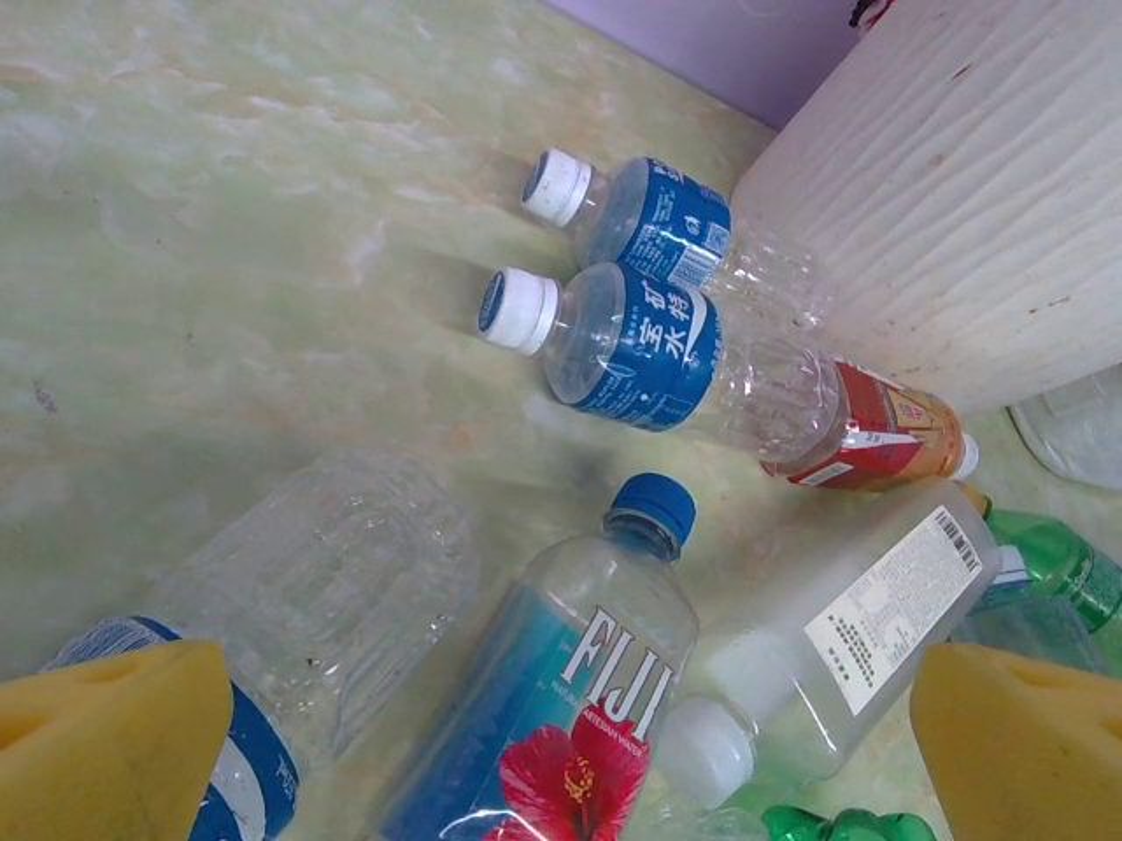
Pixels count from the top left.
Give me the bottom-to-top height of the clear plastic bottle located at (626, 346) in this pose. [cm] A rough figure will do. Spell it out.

six centimetres

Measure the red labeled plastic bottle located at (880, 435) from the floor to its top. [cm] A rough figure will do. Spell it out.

six centimetres

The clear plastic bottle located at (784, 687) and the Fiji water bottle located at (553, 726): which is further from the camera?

the clear plastic bottle

